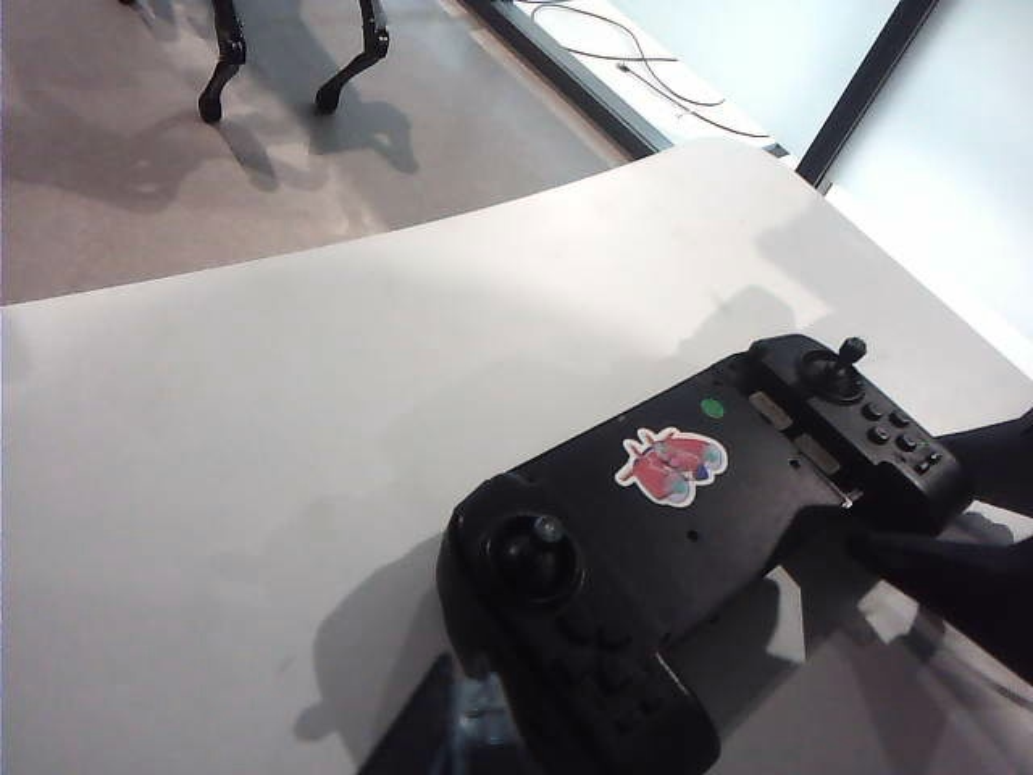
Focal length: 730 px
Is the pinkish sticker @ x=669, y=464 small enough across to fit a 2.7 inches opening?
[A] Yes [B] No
A
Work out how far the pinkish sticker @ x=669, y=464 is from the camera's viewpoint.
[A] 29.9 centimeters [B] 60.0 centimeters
A
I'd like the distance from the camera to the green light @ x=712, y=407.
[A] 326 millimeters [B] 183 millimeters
A
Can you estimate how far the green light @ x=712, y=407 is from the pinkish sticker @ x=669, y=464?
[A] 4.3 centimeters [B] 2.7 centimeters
A
